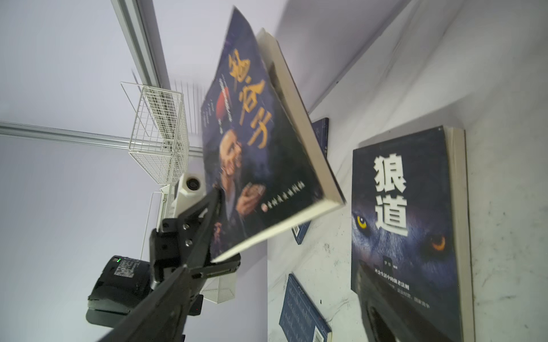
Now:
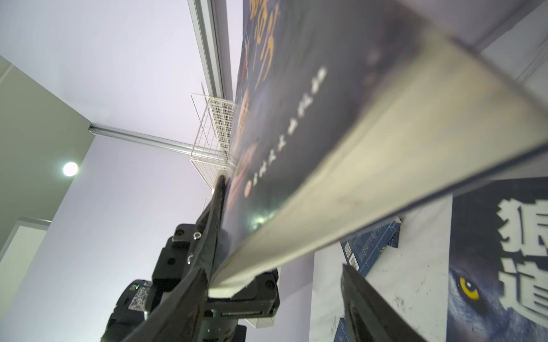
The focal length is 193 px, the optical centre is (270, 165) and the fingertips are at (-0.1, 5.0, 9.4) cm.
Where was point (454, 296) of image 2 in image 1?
[354, 230]
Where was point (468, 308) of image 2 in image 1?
[361, 235]
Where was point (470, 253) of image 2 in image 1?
[361, 198]
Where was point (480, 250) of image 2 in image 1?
[366, 194]
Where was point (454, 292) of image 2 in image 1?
[354, 227]
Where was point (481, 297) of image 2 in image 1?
[367, 225]
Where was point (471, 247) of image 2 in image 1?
[362, 194]
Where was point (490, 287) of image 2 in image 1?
[371, 217]
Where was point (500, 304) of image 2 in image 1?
[376, 226]
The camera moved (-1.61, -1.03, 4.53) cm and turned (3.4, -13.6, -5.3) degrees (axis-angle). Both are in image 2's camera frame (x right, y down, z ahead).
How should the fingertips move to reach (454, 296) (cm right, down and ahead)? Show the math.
Match in image 1: (354, 230)
Lens distortion: small
Corrected for the turn = (354, 230) rotated by (-3.4, 13.6, 5.3) degrees = (411, 265)
Parallax in x = 411 − 454 = -43 px
Pixels from centre = 411 − 270 = 141 px
Depth = (focal length × move right − pixels from centre × move ahead) / parallax = (193 × (-1.61) − 141 × 4.53) / (-43) = (-310.73 − 638.73) / (-43) = -949.46 / (-43) = 22.1 cm
Right of the camera ≈ 21.0 cm
Down from the camera ≈ 14.1 cm
From the fingertips = (right, down, depth) − fingertips = (21.0, 14.1, 22.1) − (-0.1, 5.0, 9.4) = (21.1, 9.1, 12.7) cm
Would the fingertips close on that exact spot? no
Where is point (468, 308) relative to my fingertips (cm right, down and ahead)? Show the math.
Match in image 1: (361, 235)
Lens distortion: small
Corrected for the turn = (361, 235) rotated by (-3.4, 13.6, 5.3) degrees = (420, 273)
Parallax in x = 420 − 468 = -48 px
Pixels from centre = 420 − 270 = 150 px
Depth = (focal length × move right − pixels from centre × move ahead) / parallax = (193 × (-1.61) − 150 × 4.53) / (-48) = (-310.73 − 679.5) / (-48) = -990.23 / (-48) = 20.6 cm
Right of the camera ≈ 21.1 cm
Down from the camera ≈ 14.3 cm
From the fingertips = (right, down, depth) − fingertips = (21.1, 14.3, 20.6) − (-0.1, 5.0, 9.4) = (21.2, 9.3, 11.2) cm
Would the fingertips close on that exact spot? no
